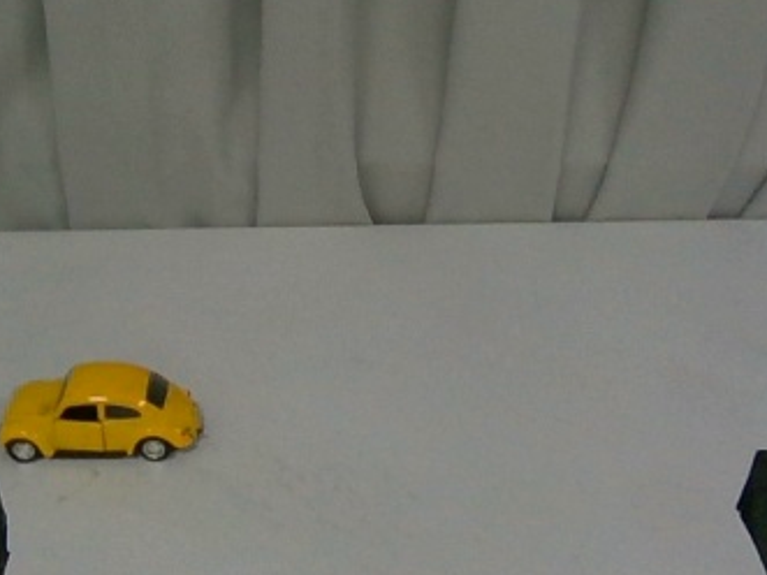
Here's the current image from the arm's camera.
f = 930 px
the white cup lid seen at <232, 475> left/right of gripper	can't see any white cup lid
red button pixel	red button not visible
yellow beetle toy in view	yes
